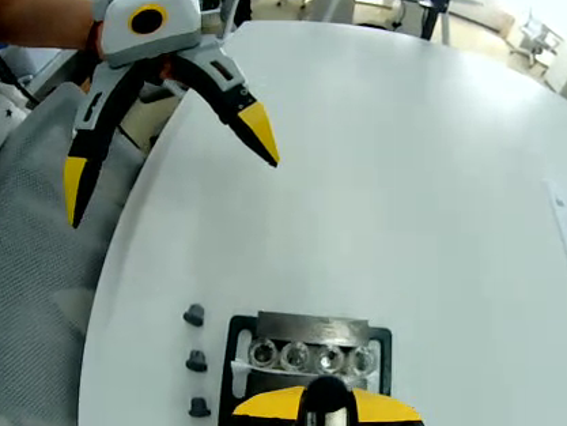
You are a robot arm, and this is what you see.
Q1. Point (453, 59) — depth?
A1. around 52.0 centimetres

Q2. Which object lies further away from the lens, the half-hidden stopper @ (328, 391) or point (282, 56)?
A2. point (282, 56)

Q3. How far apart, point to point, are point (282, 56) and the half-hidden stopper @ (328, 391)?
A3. around 52.8 centimetres

